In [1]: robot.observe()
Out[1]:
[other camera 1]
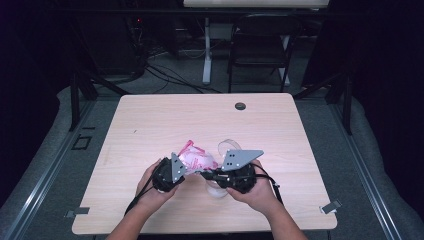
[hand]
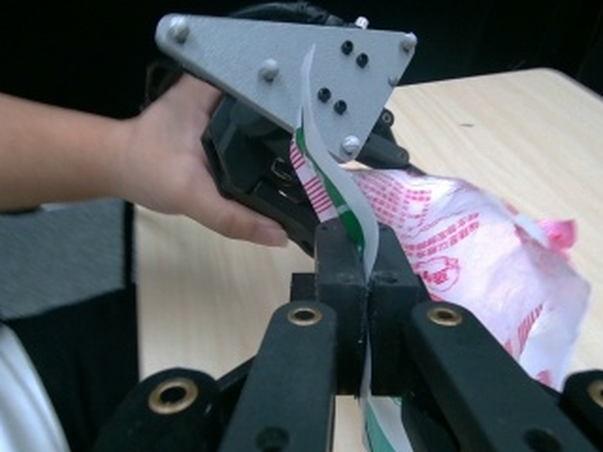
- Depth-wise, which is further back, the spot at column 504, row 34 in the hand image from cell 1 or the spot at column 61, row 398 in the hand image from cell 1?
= spot at column 504, row 34 in the hand image from cell 1
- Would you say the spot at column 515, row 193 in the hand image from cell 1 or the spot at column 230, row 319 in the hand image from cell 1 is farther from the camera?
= spot at column 515, row 193 in the hand image from cell 1
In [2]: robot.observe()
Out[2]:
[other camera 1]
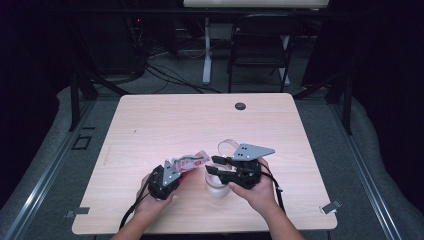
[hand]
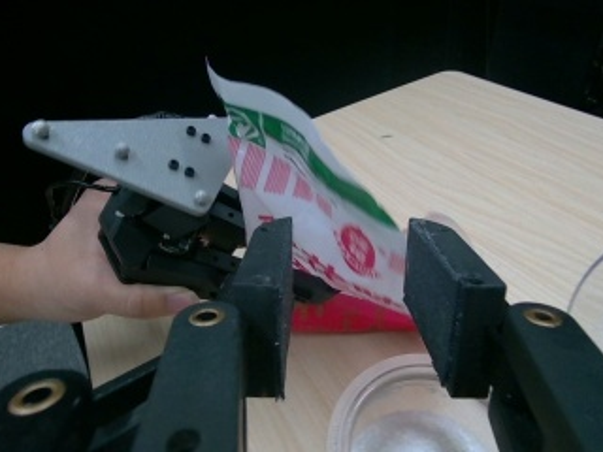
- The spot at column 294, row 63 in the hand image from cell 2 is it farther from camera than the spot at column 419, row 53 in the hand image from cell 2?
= No.
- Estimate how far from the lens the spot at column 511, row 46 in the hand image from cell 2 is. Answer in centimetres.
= 140.1
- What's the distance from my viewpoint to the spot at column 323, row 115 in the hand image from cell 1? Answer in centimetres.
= 13.2
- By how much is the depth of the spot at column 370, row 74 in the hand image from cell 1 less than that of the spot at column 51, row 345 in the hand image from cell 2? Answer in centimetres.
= 96.9
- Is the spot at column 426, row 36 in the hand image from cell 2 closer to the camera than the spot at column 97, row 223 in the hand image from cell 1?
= No.
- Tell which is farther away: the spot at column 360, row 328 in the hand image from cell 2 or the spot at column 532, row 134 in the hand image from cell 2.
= spot at column 532, row 134 in the hand image from cell 2
